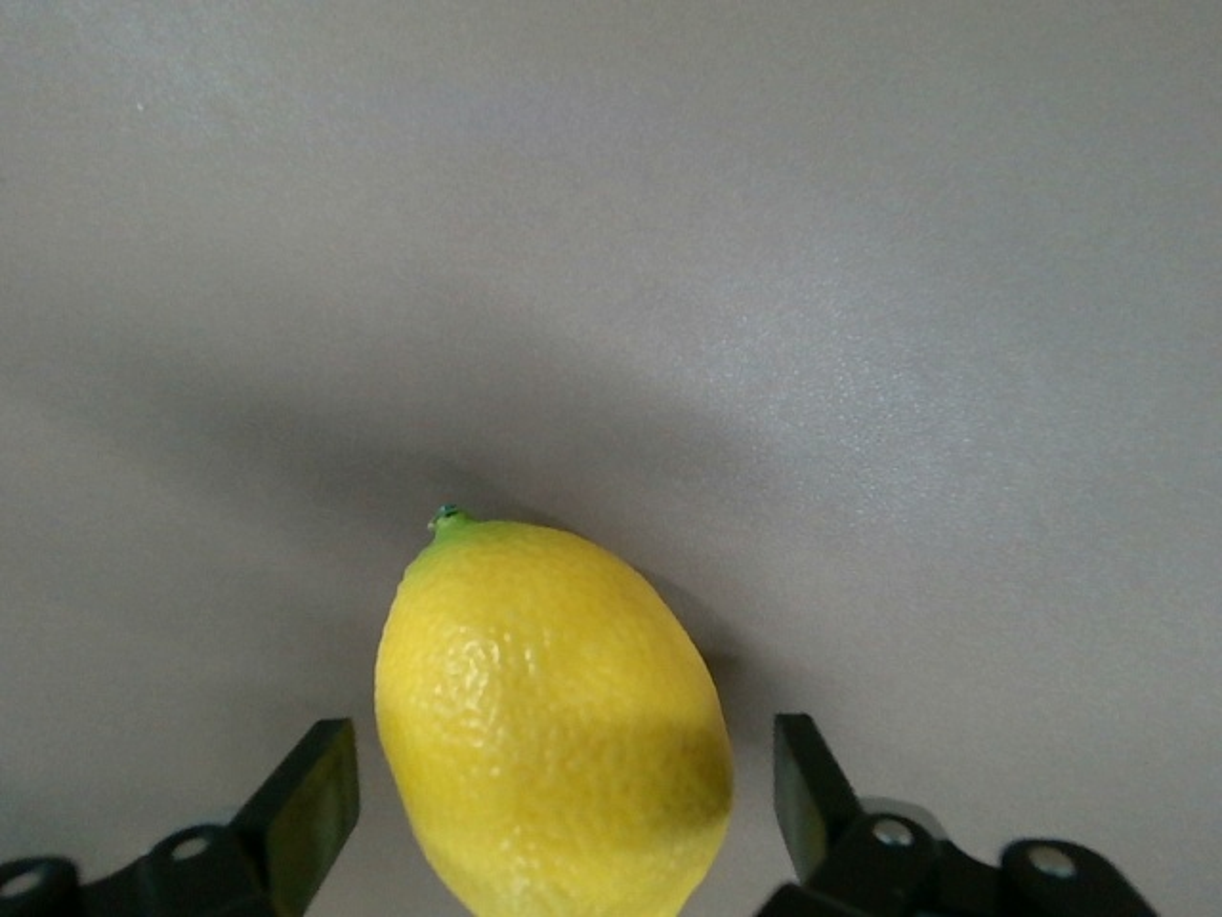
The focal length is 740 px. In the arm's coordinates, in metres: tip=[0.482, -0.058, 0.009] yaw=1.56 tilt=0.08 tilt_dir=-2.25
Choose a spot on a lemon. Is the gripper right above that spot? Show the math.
Lemon: at (554, 736)
Going straight down, the gripper lands at: (567, 730)
Offset right in the picture ~ 0.003 m
Offset up in the picture ~ 0.016 m
Picture right, in the arm's axes = (cos(yaw), sin(yaw)) = (cos(1.56), sin(1.56)) = (0.011, 1.000)
Picture up, in the arm's axes = (-sin(yaw), cos(yaw)) = (-1.000, 0.011)
Move = offset right * picture right + offset up * picture up = 0.003 * (0.011, 1.000) + 0.016 * (-1.000, 0.011) = (-0.016, 0.003) m
New position = tip + move = (0.482, -0.058) + (-0.016, 0.003) = (0.466, -0.055) m
Distance to move = sqrt((-0.016)**2 + 0.003**2) = 0.016 m
Lined up (within 0.02 m)? 0.016 < 0.02, so yes
